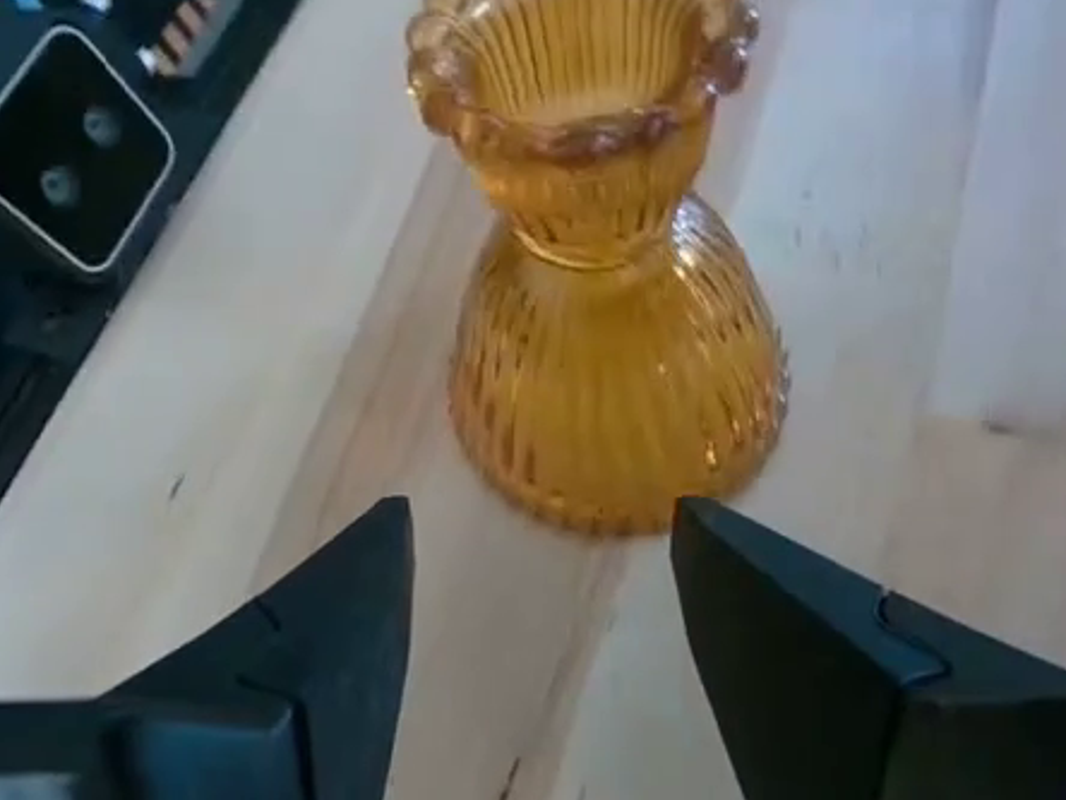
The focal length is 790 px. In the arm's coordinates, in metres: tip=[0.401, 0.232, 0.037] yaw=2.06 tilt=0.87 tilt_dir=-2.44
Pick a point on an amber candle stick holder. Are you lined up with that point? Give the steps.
Amber candle stick holder: pixel (620, 373)
Where the gripper would land if lowered straight down: (600, 612)
Gap right in the image ≈ 0.010 m
Gap up in the image ≈ 0.031 m
Image right, in the arm's axes = (cos(yaw), sin(yaw)) = (cos(2.06), sin(2.06)) = (-0.470, 0.883)
Image up, in the arm's axes = (-sin(yaw), cos(yaw)) = (-0.883, -0.470)
Move = gap right × image right + gap up × image up = 0.010 × (-0.470, 0.883) + 0.031 × (-0.883, -0.470) = (-0.032, -0.006) m
Target = tip + move = (0.401, 0.232) + (-0.032, -0.006) = (0.369, 0.226) m
Length of the move = √((-0.032)² + (-0.006)²) = 0.033 m
Lined up (within 0.02 m)? 0.033 ≥ 0.02, so no
